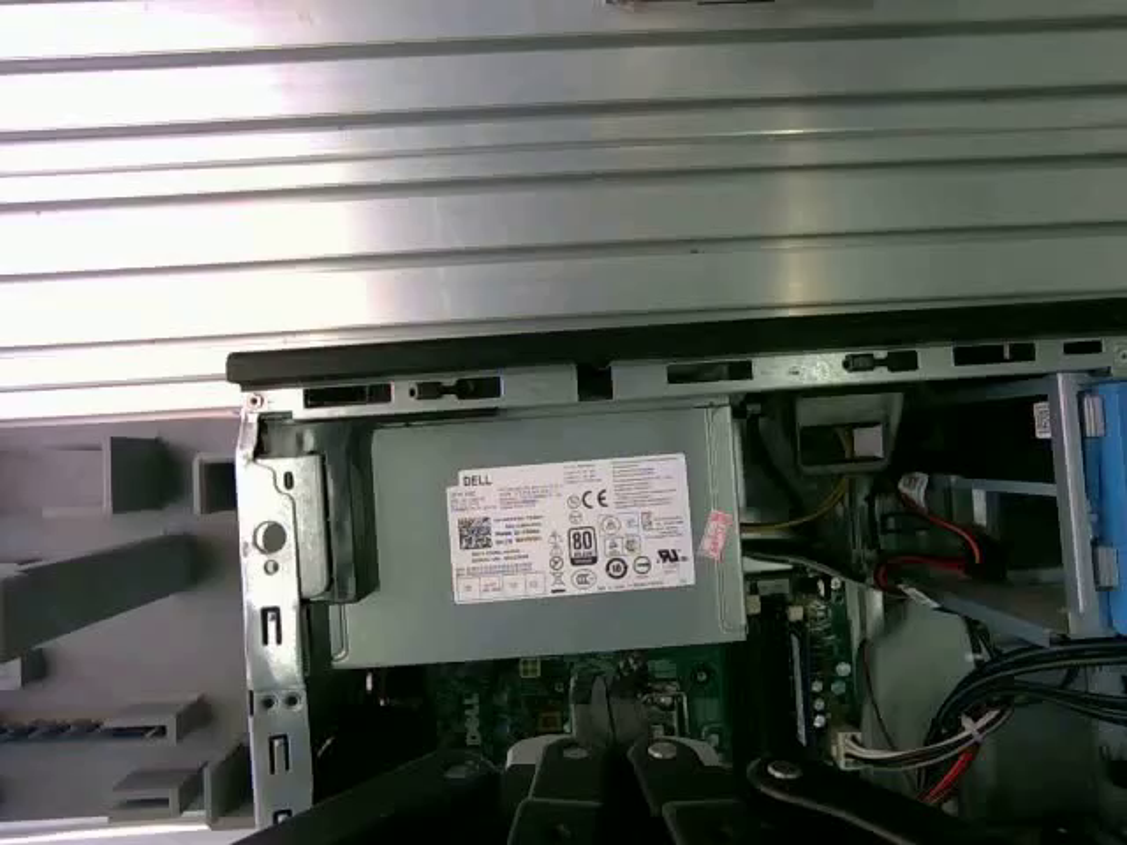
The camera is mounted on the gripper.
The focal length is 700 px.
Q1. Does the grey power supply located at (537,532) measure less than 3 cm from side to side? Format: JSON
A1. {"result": false}

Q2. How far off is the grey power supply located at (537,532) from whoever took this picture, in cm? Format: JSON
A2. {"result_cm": 22.3}

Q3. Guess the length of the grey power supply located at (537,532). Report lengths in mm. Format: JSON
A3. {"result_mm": 112}

